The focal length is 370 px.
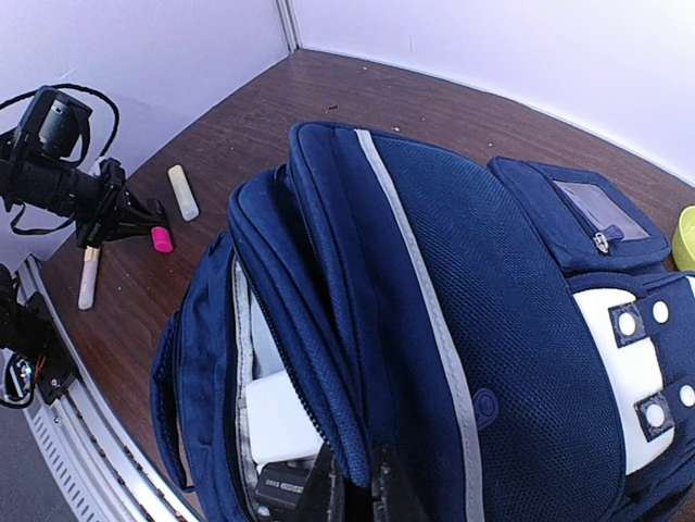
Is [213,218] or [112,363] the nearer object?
[112,363]

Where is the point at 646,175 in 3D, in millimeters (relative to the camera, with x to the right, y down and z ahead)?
(439, -124, 419)

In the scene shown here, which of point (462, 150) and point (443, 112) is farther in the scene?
point (443, 112)

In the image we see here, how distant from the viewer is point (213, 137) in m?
0.578

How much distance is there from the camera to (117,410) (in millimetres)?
328

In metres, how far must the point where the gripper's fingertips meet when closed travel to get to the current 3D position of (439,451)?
0.042

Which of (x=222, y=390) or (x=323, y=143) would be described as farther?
(x=222, y=390)

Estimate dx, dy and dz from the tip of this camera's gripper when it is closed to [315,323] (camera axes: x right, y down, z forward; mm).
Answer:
(-12, -37, 5)

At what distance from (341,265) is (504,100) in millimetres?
564

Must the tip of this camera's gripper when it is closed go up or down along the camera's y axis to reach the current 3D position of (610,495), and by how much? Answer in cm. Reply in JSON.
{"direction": "down", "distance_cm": 6.0}

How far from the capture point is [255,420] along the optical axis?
180 mm

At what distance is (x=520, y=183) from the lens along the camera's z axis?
0.902ft

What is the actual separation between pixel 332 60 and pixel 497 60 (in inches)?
13.18

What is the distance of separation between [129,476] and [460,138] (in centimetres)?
59.1

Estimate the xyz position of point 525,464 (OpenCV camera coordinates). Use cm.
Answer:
(7.6, 9.0, 13.2)

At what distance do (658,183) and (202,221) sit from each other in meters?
0.662

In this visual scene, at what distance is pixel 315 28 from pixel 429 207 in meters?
0.701

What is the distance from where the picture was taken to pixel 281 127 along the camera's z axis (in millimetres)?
559

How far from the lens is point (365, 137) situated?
204 millimetres

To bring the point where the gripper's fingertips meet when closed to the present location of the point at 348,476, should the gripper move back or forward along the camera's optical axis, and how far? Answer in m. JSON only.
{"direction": "back", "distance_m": 0.019}

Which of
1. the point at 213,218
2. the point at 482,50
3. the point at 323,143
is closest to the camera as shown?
the point at 323,143

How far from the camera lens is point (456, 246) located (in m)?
0.188

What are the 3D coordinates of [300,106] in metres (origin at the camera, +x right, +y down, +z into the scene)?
(-0.090, -0.261, 0.591)

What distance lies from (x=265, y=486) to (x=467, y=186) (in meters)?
0.206

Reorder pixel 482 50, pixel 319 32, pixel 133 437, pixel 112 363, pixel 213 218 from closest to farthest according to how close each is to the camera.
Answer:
pixel 133 437 < pixel 112 363 < pixel 213 218 < pixel 482 50 < pixel 319 32

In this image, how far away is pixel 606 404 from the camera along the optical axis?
0.501 ft

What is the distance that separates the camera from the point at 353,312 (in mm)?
107
